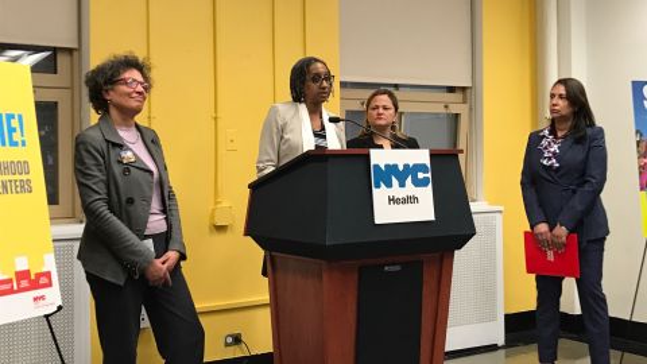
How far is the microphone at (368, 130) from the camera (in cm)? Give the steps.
Edges: (329, 117), (407, 146)
Actual size across the view ≈ 30.0 cm
Size in pixels = sqrt((407 - 329)^2 + (146 - 117)^2) = 83 px
Focal length ≈ 640 px
Distance = focal length * actual size / size in pixels = 640 * 30.0 / 83 = 231.3 cm
